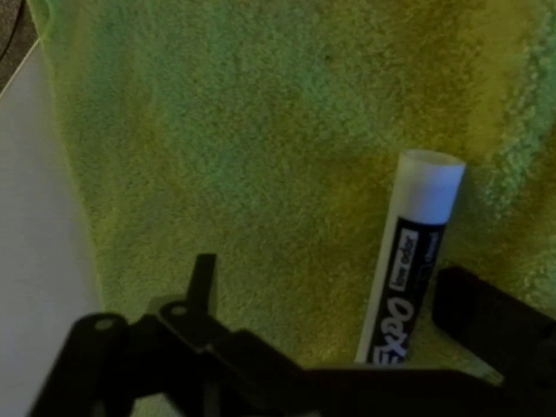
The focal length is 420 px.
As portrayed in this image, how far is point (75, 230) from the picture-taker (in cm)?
23.2

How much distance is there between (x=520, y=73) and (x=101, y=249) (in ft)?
0.663

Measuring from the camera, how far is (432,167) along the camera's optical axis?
0.441ft

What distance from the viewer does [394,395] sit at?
89mm

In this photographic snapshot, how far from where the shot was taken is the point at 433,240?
14.4 centimetres

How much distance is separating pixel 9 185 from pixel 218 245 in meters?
0.146

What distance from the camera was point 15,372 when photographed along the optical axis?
0.318 metres

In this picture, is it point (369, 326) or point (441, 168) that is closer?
point (441, 168)

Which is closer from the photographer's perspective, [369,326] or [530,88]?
[530,88]

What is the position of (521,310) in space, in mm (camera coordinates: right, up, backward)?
(68, -28, -124)

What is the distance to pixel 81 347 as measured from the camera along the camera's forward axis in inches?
3.79

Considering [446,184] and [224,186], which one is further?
[224,186]

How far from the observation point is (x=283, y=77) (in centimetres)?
15.3

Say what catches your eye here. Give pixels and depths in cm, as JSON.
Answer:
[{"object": "towel", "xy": [236, 151], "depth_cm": 17.1}, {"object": "marker", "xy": [408, 260], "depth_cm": 14.9}]

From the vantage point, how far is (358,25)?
5.40 inches

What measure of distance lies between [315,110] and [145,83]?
0.077 m

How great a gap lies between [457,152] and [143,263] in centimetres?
15.3

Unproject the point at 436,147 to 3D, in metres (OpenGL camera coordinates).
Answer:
(0.051, 0.020, -0.142)
